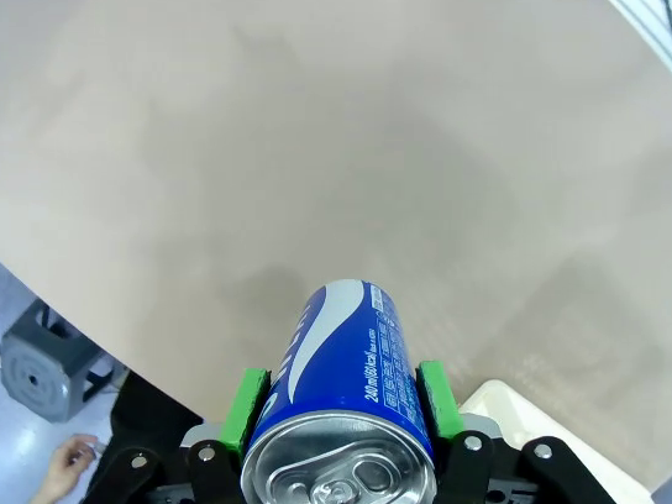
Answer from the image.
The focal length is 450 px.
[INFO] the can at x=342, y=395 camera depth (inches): 4.2
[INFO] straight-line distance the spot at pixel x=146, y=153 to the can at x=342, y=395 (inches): 13.8
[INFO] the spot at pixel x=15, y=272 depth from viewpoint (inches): 16.7
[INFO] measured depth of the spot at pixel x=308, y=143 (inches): 14.7
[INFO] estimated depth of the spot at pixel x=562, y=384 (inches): 16.9
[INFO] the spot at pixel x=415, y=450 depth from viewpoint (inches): 3.9
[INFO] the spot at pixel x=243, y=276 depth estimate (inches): 16.2
